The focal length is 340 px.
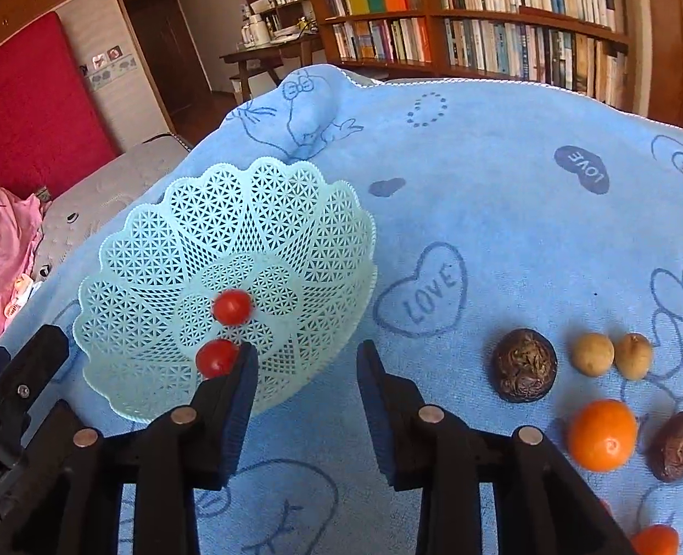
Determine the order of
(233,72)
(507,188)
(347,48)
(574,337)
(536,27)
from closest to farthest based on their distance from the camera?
(574,337)
(507,188)
(536,27)
(347,48)
(233,72)

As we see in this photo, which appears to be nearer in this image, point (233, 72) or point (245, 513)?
point (245, 513)

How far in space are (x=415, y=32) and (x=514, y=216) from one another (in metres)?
1.40

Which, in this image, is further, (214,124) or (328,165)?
(214,124)

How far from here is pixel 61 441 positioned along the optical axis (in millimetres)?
163

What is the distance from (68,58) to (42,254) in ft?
6.99

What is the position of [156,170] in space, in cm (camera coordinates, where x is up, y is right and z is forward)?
(54.1, -92.5, 146.5)

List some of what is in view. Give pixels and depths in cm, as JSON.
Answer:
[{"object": "basket", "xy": [310, 209], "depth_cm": 25.3}]

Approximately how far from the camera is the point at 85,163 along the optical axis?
2.33 m

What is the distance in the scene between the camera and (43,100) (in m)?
1.77

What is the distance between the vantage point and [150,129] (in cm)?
286.6

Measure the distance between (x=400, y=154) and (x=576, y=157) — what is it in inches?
7.78

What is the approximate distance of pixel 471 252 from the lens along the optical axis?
0.769ft

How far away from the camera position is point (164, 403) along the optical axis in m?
0.17

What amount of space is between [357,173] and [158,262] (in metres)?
0.20

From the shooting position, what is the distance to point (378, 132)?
0.38 m

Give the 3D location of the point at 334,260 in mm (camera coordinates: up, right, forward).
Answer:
(12, -5, 231)

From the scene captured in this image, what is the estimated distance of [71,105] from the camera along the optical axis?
2.00m
